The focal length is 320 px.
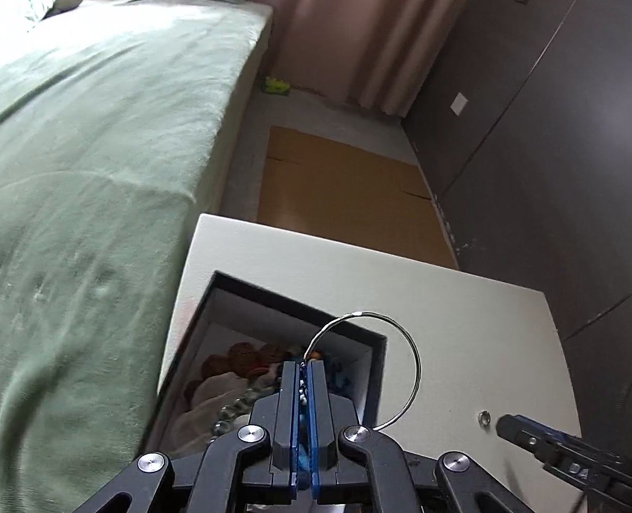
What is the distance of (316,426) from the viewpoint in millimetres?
82

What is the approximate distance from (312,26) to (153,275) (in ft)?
4.73

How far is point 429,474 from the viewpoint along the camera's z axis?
6.4cm

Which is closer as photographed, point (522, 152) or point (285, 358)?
point (285, 358)

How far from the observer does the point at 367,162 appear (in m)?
1.26

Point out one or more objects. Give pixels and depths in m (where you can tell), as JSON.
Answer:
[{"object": "bed", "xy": [37, 175], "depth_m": 0.226}, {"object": "black box", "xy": [293, 321], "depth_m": 0.178}, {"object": "thin wire bangle", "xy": [413, 358]}]

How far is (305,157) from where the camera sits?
114.5cm

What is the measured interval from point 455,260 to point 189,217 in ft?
3.29

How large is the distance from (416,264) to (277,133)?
1.04 m

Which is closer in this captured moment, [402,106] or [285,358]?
[285,358]

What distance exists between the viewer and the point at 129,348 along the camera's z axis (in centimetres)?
17.6

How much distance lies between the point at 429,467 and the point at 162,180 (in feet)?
0.98

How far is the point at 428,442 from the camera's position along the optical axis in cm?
20.2

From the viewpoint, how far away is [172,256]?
0.24 meters

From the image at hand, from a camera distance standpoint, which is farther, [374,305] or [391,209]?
[391,209]

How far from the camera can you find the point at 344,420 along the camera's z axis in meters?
0.09

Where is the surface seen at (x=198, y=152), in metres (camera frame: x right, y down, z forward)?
(-0.127, -0.117, 0.326)

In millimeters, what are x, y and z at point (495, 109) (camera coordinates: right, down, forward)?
(642, -538, 938)
